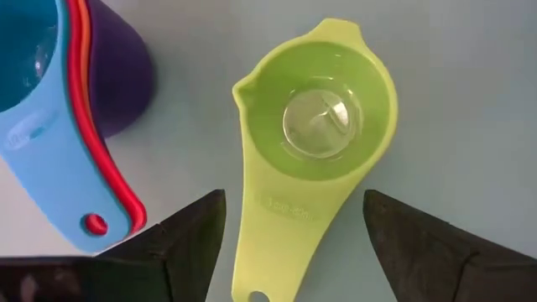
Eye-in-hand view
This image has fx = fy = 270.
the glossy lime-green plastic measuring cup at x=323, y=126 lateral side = Right
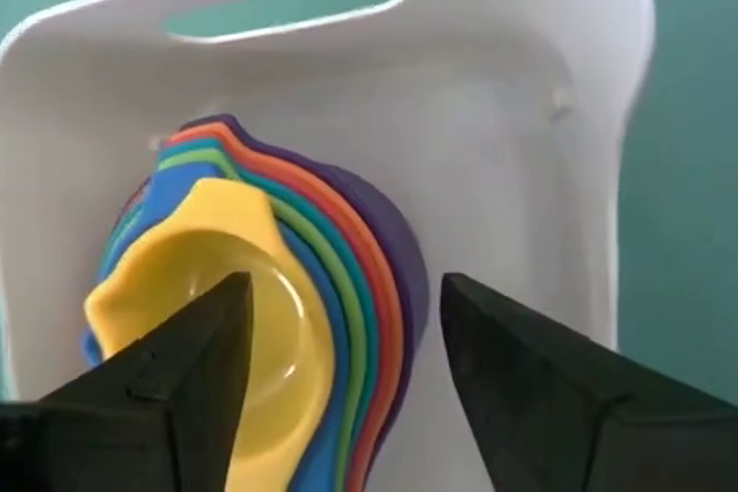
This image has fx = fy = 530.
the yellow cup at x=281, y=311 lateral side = Left
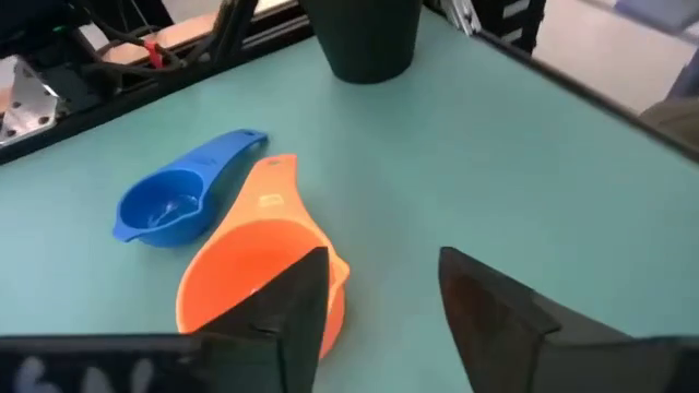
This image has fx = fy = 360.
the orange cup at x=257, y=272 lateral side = Left
